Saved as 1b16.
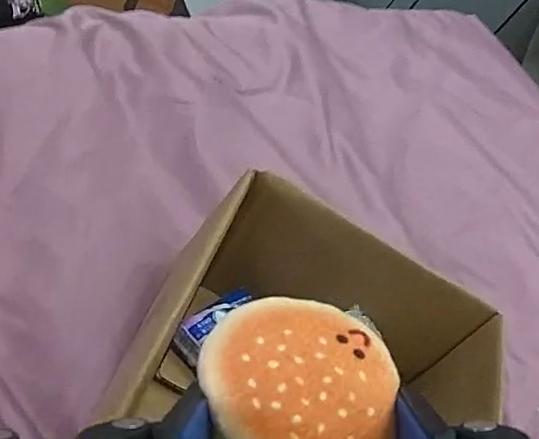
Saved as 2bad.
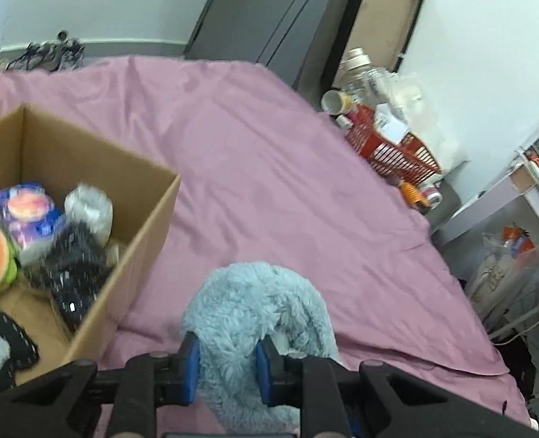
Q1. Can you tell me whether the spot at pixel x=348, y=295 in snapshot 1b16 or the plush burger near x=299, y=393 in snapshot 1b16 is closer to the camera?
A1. the plush burger near x=299, y=393 in snapshot 1b16

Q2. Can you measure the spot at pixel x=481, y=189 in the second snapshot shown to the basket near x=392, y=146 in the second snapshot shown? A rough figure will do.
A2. 497 millimetres

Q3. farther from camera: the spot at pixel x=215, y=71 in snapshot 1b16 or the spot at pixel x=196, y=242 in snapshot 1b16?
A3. the spot at pixel x=215, y=71 in snapshot 1b16

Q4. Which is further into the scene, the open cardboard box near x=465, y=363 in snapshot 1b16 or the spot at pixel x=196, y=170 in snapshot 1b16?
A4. the spot at pixel x=196, y=170 in snapshot 1b16

